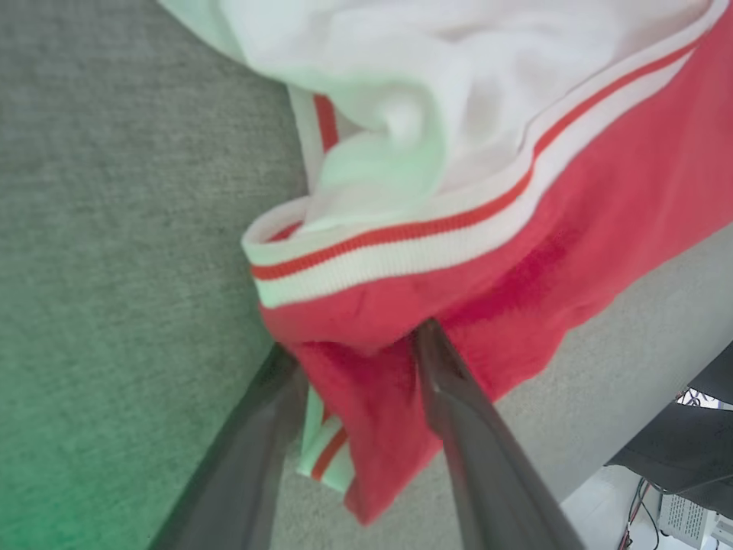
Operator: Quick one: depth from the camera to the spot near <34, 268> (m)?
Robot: 0.057 metres.
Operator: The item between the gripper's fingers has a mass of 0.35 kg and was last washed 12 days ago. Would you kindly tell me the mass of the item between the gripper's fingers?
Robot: 0.35 kg
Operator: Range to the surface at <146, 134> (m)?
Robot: 0.064 metres.
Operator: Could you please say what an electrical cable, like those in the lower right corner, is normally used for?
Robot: It is normally used to carry electrical power or signals.
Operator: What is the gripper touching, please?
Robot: A piece of fabric
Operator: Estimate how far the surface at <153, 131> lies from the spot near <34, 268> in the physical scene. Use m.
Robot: 0.029 metres.
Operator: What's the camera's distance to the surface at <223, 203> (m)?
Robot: 0.074 metres.
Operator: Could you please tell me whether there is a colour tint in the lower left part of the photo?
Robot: Yes, the lower left part of the photo has a green tint.
